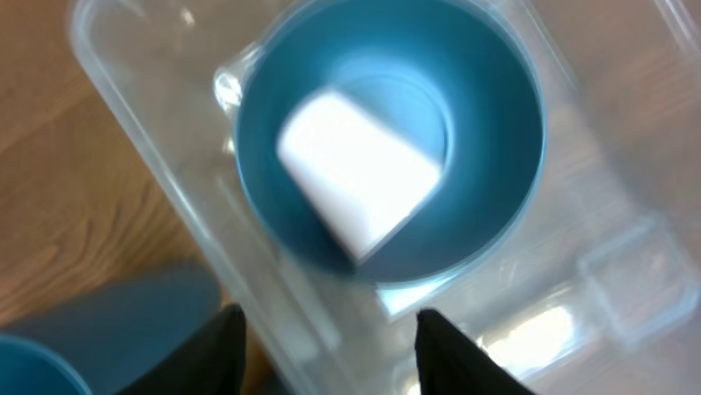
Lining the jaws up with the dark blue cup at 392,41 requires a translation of 37 mm right and 52 mm up.
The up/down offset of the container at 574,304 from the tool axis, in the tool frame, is 145 mm down.
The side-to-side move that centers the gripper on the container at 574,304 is 196 mm right.
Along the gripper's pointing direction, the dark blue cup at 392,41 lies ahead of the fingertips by 182 mm.
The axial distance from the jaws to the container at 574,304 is 159 mm.
